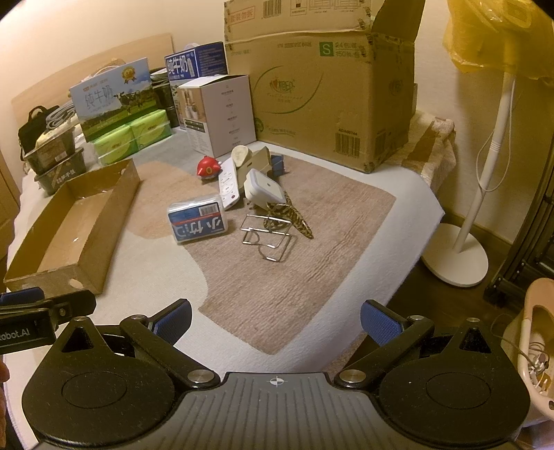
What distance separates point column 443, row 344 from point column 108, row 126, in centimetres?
91.2 centimetres.
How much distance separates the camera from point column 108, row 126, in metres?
0.643 metres.
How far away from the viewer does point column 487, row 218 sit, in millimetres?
844 millimetres.
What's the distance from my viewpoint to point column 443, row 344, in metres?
0.071 metres.
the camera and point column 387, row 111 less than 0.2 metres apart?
No.
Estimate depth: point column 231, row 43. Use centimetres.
49.4 centimetres.
